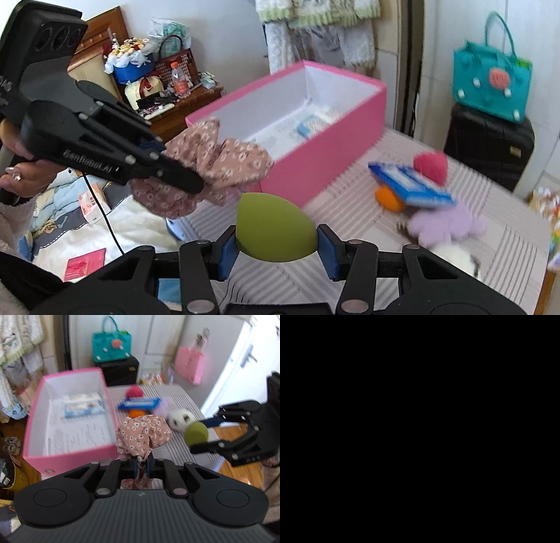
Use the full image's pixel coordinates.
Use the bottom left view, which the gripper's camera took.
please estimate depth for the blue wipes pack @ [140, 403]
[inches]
15.3 inches
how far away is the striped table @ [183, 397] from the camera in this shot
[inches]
21.4 inches
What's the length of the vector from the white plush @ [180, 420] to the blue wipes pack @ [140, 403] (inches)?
5.1 inches
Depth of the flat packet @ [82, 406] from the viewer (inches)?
15.0 inches
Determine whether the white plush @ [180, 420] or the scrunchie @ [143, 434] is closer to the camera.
the scrunchie
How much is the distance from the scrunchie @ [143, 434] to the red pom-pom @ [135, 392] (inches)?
13.6 inches
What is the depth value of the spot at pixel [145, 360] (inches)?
47.1 inches
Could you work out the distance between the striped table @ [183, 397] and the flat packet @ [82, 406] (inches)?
16.4 inches
